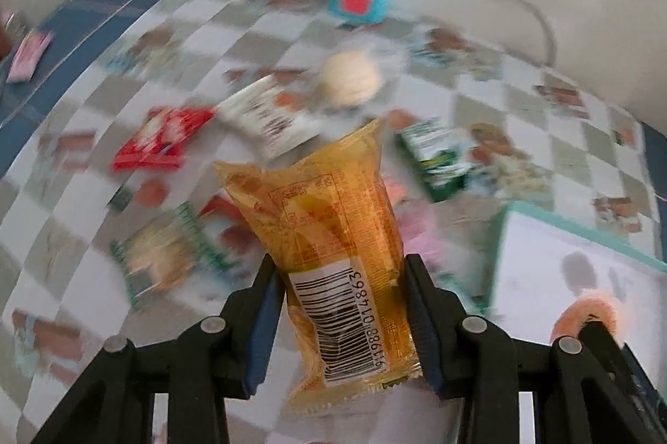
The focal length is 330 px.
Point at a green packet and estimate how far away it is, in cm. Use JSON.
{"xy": [436, 155], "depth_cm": 27.9}
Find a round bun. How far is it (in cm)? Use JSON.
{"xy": [349, 76], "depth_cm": 30.1}
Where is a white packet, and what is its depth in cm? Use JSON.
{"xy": [271, 122], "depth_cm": 28.6}
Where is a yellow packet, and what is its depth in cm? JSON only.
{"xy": [333, 239], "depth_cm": 10.1}
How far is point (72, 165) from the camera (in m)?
0.259
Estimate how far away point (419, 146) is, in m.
0.283
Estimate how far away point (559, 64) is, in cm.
42.2
